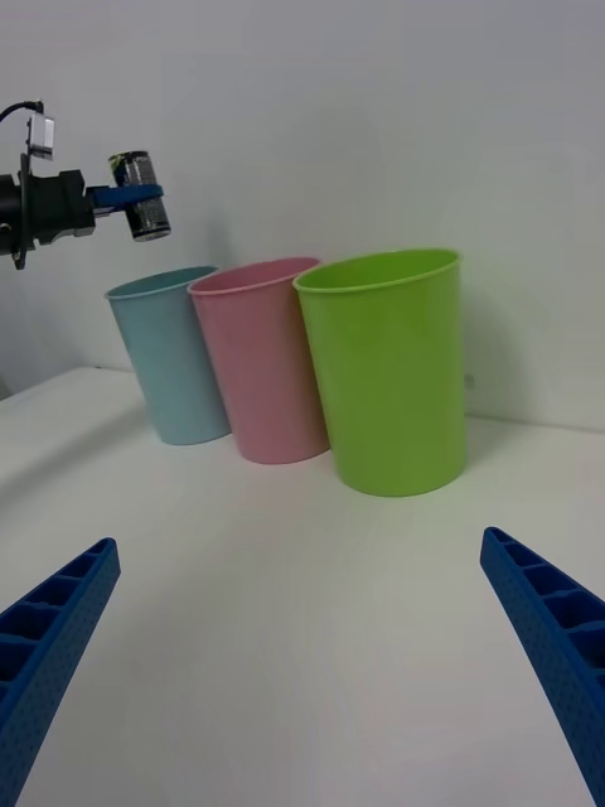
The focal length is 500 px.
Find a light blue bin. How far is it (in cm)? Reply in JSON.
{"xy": [169, 358], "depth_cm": 62.7}
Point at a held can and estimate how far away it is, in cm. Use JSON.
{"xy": [148, 218], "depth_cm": 56.4}
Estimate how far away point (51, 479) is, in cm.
68.0
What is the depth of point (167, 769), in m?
0.312
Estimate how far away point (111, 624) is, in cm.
42.4
